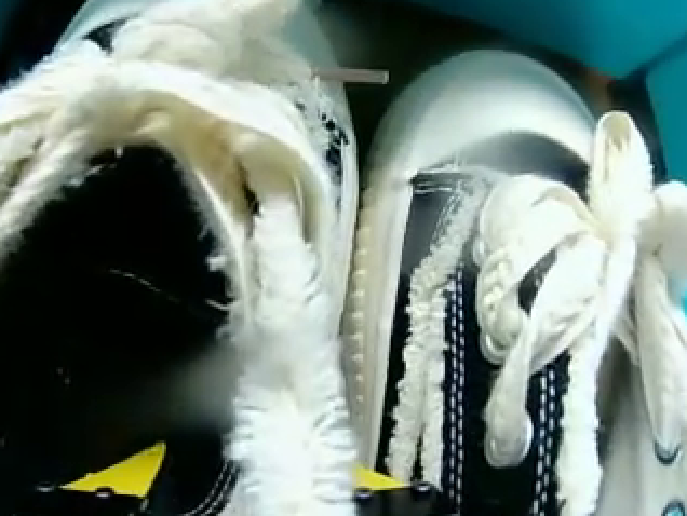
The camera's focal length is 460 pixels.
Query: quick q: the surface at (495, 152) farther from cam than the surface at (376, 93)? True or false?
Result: False.
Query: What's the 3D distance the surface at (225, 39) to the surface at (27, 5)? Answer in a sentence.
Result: The distance separating the surface at (225, 39) and the surface at (27, 5) is roughly 10.0 centimetres.
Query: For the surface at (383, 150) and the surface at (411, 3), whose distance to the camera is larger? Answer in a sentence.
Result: Between the surface at (383, 150) and the surface at (411, 3), the one lying at greater depth is the surface at (411, 3).
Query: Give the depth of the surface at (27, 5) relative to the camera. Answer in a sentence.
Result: The depth of the surface at (27, 5) is 11.0 centimetres.
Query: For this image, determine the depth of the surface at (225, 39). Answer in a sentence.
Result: In camera coordinates, the surface at (225, 39) has a depth of 7.6 centimetres.
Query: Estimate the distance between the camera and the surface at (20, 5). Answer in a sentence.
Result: The camera sees the surface at (20, 5) at a depth of 10.5 centimetres.
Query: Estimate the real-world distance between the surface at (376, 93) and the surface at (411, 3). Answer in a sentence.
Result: Measured point to point, the surface at (376, 93) and the surface at (411, 3) are 5.5 centimetres apart.
